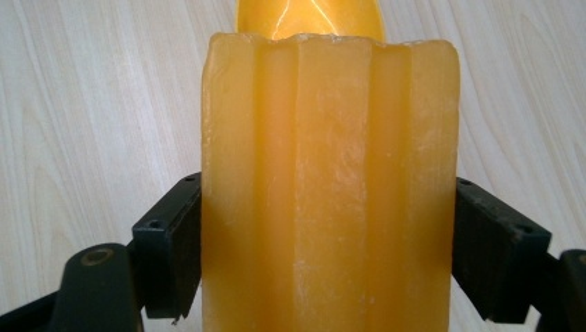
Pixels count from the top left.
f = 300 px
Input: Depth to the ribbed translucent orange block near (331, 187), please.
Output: 7.4 cm from the camera.
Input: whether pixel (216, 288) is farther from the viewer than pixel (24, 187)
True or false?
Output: false
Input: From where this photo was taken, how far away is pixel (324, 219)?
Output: 7.4 cm.
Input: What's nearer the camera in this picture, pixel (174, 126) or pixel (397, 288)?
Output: That would be pixel (397, 288).
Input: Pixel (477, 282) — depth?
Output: I'd estimate 7.4 cm.
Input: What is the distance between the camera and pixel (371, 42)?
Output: That's 7.5 cm.
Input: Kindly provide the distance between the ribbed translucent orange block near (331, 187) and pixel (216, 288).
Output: approx 3.9 cm
